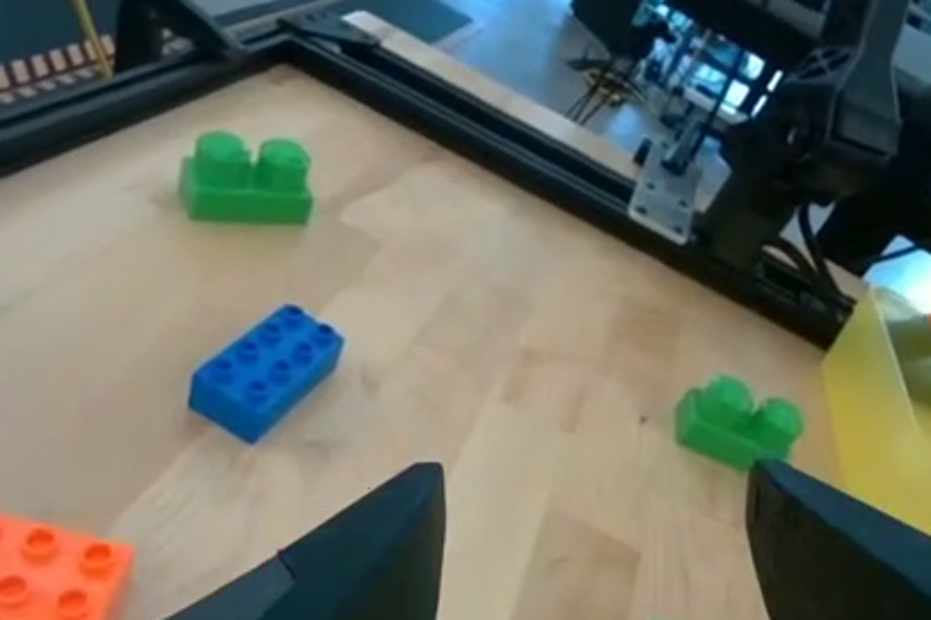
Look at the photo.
[request] Which side of the image should the blue block near (266, 371) move toward to become horizontally centred?
[reply] right
[request] In the robot's view, is the green block near (239, 188) wider than 2 cm? True or false?
[reply] True.
[request] Taking the green block near (239, 188) as the starting point, is the blue block near (266, 371) up or down in the frame?
[reply] down
[request] Does the width of the blue block near (266, 371) exceed 2 cm? True or false?
[reply] True.
[request] Horizontal centring check: should the green block near (239, 188) move left or right, with the camera held still?
[reply] right
